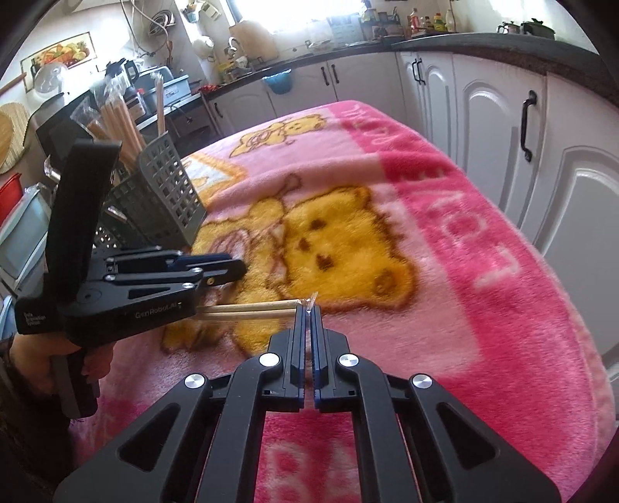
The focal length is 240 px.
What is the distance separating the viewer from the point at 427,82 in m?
0.672

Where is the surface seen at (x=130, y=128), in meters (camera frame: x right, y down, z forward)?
(-0.159, -0.114, 0.147)

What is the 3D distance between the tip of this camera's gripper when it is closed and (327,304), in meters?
0.024

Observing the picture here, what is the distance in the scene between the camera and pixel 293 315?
14.1 cm

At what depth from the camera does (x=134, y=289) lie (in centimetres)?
10.7

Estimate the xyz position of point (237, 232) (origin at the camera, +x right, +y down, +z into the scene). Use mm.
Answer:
(-71, -23, 234)

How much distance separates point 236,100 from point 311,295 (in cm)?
160.3

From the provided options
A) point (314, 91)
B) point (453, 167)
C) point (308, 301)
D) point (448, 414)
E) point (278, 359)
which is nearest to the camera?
point (448, 414)

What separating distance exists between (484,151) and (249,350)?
0.615 m

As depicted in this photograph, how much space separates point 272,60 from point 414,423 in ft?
7.041

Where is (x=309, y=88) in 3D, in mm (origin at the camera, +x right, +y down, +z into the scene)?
(14, -1000, 1182)

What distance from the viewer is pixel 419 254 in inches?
6.01

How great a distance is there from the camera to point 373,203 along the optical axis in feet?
0.668

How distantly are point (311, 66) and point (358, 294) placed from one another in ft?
4.765

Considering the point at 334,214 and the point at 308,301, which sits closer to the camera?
the point at 308,301

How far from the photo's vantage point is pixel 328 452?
0.087 metres

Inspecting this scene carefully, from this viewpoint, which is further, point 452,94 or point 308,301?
point 452,94

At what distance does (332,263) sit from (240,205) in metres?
0.153

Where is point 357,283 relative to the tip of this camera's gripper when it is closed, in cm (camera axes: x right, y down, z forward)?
(3.2, -1.8, 2.4)

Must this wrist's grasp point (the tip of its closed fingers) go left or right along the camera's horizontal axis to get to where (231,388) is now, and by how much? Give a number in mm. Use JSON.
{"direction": "left", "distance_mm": 25}

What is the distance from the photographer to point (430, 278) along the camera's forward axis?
13.8 centimetres

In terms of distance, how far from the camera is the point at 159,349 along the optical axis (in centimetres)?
15.8

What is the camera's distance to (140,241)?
9.78 inches

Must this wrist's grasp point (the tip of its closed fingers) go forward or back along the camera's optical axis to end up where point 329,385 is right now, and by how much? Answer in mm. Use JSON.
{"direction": "back", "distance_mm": 59}

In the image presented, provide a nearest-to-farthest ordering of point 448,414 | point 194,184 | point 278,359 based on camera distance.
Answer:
point 448,414 → point 278,359 → point 194,184

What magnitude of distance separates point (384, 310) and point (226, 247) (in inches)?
6.25
